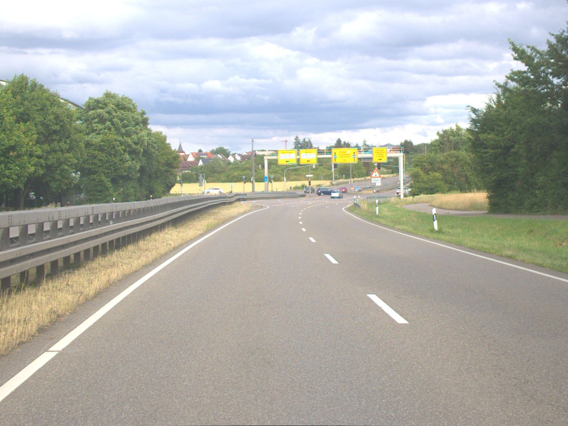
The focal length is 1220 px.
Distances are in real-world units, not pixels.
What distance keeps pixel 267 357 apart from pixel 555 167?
50.6 metres

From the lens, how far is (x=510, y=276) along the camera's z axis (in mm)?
21970

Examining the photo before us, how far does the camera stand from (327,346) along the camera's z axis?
1195cm

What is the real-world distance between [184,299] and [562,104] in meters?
46.6

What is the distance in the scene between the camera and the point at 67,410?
8.37m

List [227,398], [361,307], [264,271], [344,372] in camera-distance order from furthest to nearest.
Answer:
[264,271]
[361,307]
[344,372]
[227,398]

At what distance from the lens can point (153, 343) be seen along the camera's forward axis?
1218 cm

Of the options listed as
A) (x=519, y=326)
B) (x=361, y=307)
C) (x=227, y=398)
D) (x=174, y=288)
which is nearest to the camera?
(x=227, y=398)

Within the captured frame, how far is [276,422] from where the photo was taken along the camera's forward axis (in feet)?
26.3

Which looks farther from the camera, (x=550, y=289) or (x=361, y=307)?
(x=550, y=289)

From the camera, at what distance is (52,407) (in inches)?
336

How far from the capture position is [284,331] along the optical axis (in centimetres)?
1300

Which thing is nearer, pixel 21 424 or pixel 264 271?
pixel 21 424

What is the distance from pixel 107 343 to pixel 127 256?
13.2 meters

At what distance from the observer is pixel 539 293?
18.5 m

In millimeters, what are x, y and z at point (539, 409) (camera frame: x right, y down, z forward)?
(1800, 1377, 8612)

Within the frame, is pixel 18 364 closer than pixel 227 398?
No

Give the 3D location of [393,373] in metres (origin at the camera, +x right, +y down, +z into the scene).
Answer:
(0.92, 1.34, 10.20)

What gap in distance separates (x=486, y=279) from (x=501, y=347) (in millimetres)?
9180

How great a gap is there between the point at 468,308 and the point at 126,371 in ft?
22.2

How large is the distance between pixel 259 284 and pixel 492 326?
6.51m

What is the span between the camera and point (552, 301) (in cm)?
1706

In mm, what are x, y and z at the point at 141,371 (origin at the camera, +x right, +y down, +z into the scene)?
(-1224, 1345, 10412)
